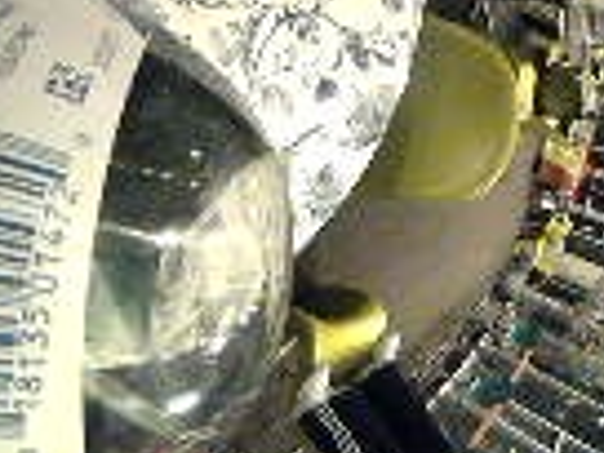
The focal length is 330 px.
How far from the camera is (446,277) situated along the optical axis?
2902mm

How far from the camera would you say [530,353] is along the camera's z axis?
349.0 centimetres

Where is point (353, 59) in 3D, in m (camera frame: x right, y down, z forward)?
(0.065, -0.204, 0.390)

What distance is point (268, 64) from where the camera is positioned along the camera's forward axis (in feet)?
1.037

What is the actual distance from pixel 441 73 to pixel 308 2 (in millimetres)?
503

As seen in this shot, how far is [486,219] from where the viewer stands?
3134 mm

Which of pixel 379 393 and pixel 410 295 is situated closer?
pixel 379 393

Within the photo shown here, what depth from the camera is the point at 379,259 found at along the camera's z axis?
2.078 metres

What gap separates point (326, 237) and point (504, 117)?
1.124 metres

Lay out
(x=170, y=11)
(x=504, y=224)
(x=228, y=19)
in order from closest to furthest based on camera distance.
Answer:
(x=170, y=11) < (x=228, y=19) < (x=504, y=224)

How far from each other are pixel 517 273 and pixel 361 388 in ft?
13.000

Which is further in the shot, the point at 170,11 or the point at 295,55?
the point at 295,55

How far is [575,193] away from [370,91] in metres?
4.825

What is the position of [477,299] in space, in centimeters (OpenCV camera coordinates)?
(209.2, 83.2, 367.7)

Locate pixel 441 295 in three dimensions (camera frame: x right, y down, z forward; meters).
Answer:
(1.317, 0.622, 2.978)

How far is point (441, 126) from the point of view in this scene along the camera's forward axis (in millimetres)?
738

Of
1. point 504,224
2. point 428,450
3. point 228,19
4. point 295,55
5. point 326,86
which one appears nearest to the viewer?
point 228,19

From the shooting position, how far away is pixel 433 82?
717 millimetres

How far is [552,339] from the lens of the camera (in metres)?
3.498

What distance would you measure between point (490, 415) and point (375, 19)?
380.8cm

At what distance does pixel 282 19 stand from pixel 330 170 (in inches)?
7.35

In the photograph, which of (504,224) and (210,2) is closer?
(210,2)

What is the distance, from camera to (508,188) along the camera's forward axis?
3.290m
